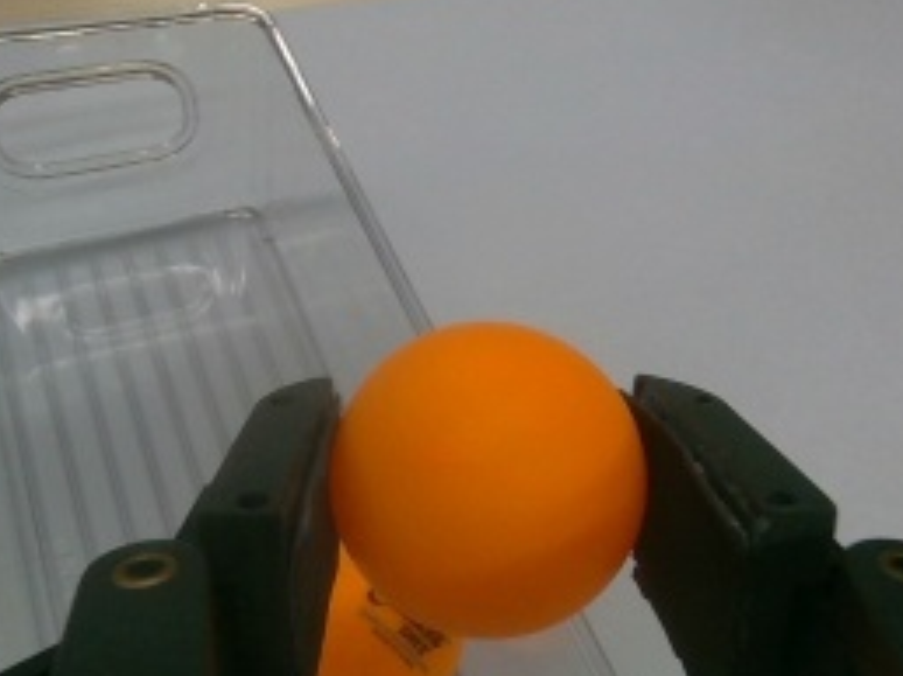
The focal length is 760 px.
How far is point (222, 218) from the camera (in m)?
0.253
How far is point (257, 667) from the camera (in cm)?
7.5
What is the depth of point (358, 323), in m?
0.242
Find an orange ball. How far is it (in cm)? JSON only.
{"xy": [488, 460], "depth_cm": 7.4}
